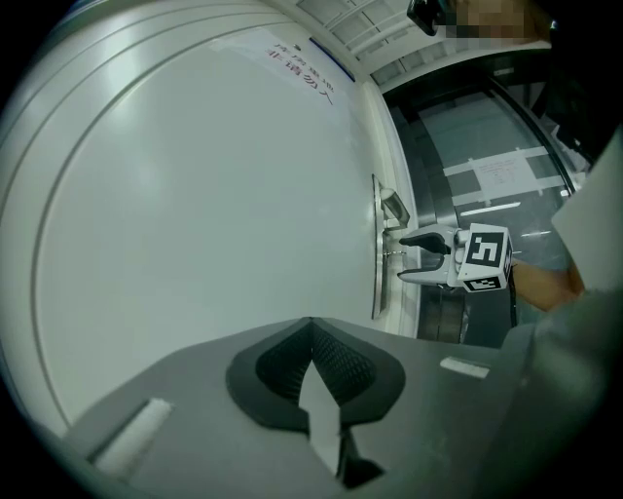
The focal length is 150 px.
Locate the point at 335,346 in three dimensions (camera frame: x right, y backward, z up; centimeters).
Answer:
(1.3, -7.6, -5.9)

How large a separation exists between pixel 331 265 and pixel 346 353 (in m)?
0.135

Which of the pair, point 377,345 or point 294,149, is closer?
point 377,345

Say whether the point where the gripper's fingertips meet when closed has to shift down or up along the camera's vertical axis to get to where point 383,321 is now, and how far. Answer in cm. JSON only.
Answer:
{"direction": "down", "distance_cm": 11.7}

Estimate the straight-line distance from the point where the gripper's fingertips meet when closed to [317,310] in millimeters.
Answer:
70

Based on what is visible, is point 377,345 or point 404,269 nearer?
point 377,345

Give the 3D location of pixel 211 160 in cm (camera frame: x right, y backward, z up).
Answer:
(-9.2, -10.6, 7.9)

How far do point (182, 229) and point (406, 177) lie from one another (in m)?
0.586

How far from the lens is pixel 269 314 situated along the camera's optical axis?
13.3 centimetres

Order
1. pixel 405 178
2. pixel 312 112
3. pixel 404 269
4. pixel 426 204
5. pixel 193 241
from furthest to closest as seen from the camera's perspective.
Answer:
pixel 426 204 → pixel 405 178 → pixel 404 269 → pixel 312 112 → pixel 193 241

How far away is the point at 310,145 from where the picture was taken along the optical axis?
0.194 meters

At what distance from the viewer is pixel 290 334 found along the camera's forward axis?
8.1 cm

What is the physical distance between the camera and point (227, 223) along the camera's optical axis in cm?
11.5

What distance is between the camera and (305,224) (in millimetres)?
174

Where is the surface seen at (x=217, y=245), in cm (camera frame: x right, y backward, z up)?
(-7.9, -10.9, 0.1)

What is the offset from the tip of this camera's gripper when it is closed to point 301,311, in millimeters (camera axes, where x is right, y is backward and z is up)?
(-22, -48, -20)

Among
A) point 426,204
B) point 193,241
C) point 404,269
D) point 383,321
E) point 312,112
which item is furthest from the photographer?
point 426,204

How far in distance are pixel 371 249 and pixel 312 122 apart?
258mm

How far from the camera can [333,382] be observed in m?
0.076

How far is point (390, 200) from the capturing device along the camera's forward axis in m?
0.215

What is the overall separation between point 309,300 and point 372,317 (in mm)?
176

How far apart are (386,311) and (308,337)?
286mm

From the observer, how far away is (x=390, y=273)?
33.1 centimetres

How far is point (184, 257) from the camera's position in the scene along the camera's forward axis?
3.57 inches

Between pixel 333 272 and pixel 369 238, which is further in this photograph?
pixel 369 238

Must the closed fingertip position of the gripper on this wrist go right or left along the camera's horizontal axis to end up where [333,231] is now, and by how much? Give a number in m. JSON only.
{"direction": "right", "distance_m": 0.021}

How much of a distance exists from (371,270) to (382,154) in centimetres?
41.0
